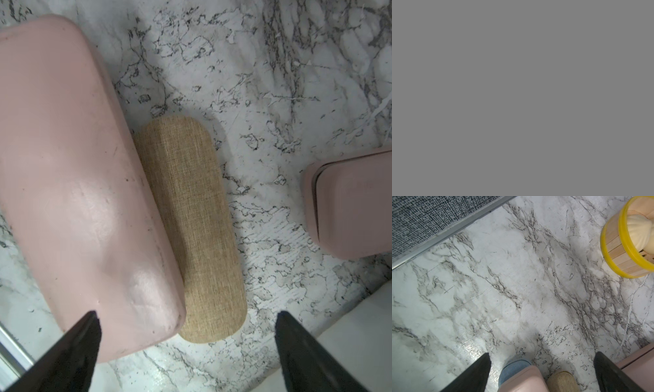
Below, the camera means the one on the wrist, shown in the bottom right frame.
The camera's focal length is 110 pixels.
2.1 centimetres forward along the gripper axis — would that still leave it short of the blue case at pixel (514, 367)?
Yes.
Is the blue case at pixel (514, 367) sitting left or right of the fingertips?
Left.
